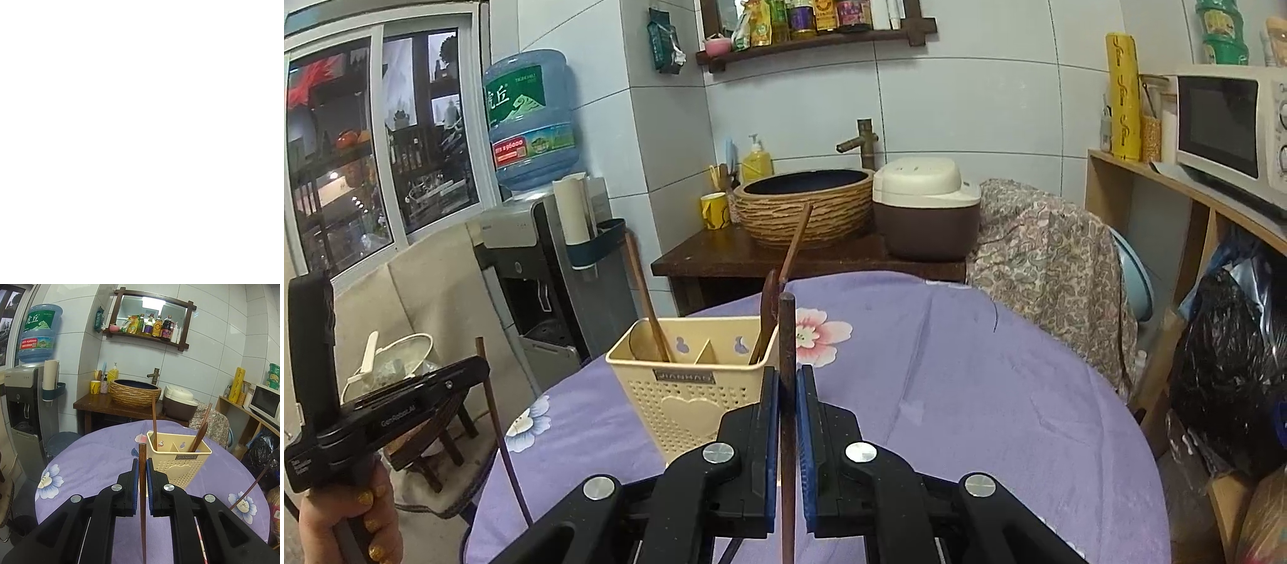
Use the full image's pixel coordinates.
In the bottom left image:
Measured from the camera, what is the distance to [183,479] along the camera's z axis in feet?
0.957

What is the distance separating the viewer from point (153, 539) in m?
0.194

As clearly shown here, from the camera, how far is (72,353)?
704mm

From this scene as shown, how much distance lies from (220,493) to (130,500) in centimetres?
40.5

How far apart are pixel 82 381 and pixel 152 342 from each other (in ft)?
2.265

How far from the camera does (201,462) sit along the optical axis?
0.265 meters

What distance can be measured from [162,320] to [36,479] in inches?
70.06

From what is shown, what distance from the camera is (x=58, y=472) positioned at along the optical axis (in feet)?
0.969

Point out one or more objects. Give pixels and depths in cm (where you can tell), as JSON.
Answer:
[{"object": "cream perforated utensil holder", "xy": [182, 465], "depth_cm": 25.9}, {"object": "woven basin", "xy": [135, 392], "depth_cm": 80.0}, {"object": "brown chopstick", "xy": [142, 499]}, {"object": "wooden spoon", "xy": [199, 437], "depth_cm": 29.9}, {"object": "water dispenser", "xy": [26, 404]}, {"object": "microwave", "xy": [272, 401]}]

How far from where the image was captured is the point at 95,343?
88.6 centimetres

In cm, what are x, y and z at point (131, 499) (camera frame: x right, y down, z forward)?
(-0.5, 4.5, 7.1)

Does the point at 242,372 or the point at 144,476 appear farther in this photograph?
the point at 242,372

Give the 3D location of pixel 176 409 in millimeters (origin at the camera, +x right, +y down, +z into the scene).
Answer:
(224, -92, 796)

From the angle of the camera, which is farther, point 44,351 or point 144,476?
point 44,351

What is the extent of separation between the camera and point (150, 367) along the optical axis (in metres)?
1.130

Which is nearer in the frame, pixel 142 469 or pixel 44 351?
pixel 142 469

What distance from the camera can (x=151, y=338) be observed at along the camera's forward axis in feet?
3.100

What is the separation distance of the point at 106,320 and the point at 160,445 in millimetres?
1216
